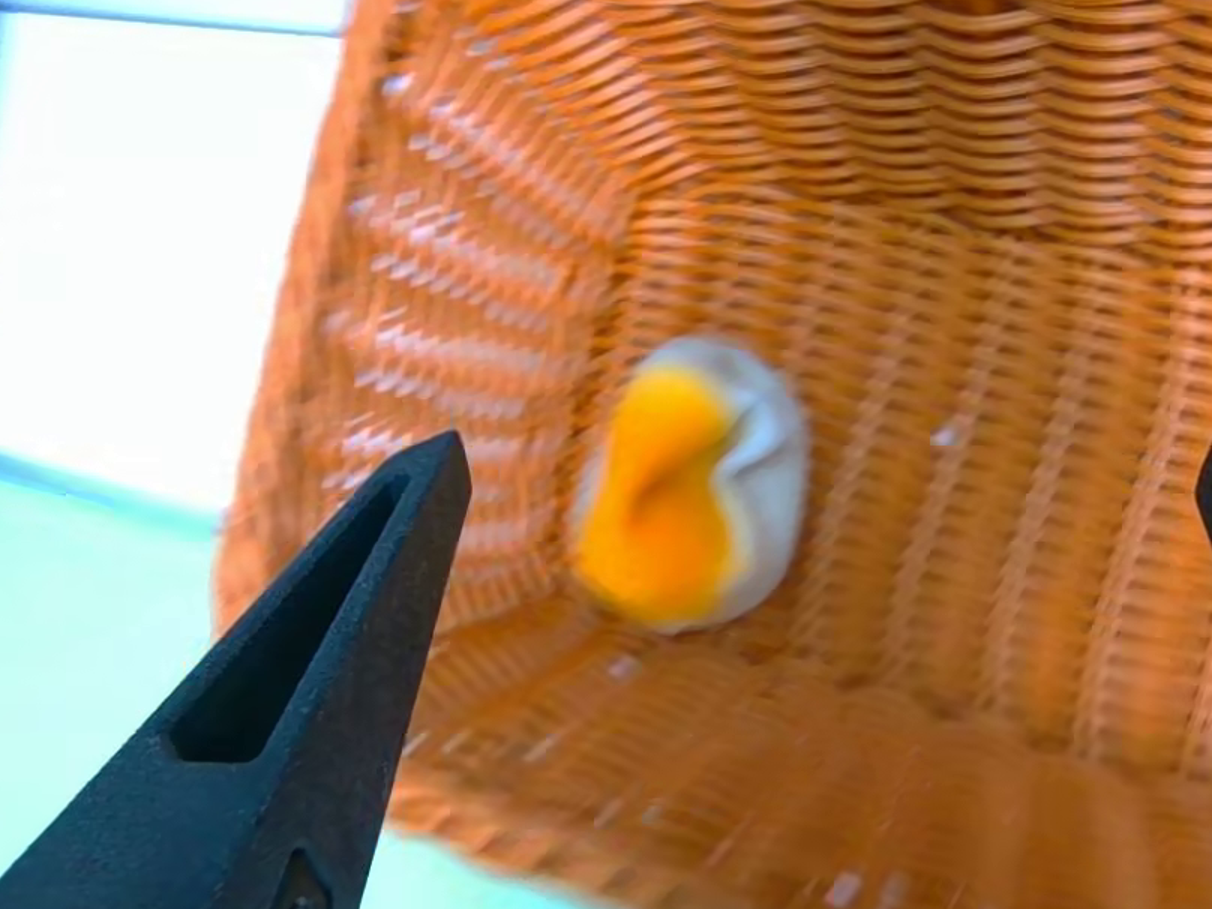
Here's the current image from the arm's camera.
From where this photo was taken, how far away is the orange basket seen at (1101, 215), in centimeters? 22.6
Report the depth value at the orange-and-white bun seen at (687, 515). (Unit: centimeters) 23.2
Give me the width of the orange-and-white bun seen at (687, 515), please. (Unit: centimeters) 5.2
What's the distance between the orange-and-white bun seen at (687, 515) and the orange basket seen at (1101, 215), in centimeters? 12.0
